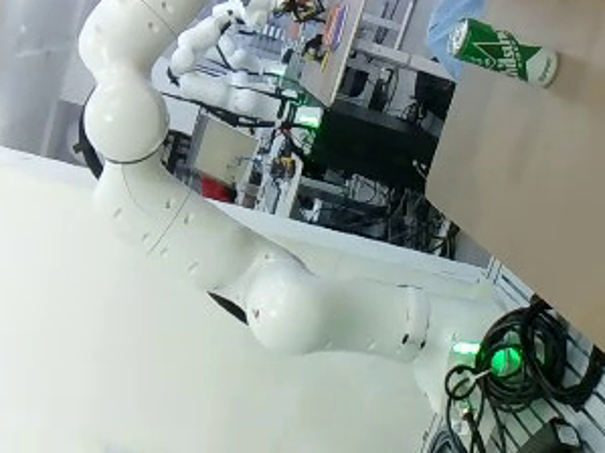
Along the camera's viewing axis, the point at [25, 286] is 4 feet out.
Of the point at [193, 314] and the point at [557, 201], the more distant from the viewpoint is the point at [193, 314].
Between the point at [519, 154] and the point at [247, 441], the one that lies farther from the camera is the point at [247, 441].
